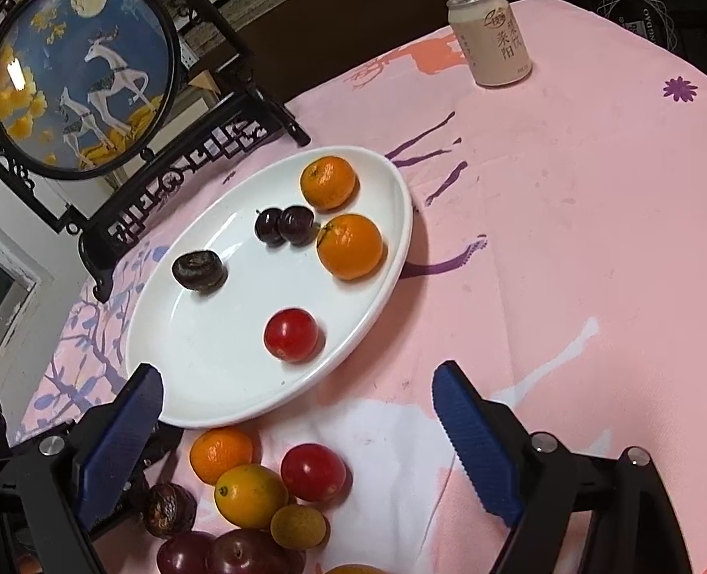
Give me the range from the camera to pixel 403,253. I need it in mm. 197 mm.
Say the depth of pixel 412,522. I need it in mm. 140 mm.
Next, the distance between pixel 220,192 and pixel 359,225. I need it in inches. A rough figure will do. 13 in.
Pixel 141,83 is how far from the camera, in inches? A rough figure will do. 15 in.
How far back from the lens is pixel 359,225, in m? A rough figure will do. 0.22 m.
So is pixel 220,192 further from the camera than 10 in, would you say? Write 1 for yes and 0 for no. 1
